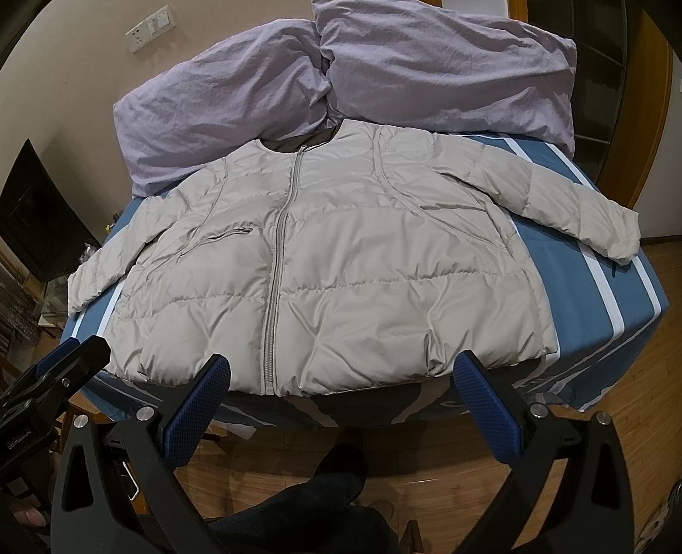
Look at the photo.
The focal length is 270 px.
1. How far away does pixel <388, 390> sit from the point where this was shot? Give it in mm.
It's about 235 mm away.
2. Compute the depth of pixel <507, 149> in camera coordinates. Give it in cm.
Somewhere near 42.8 cm.
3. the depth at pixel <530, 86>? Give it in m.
About 0.378 m from the camera.
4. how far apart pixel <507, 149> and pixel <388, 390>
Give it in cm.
It comes to 50.7 cm.
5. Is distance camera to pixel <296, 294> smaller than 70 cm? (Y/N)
Y
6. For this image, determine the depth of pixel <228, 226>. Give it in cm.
Maybe 34.6 cm.
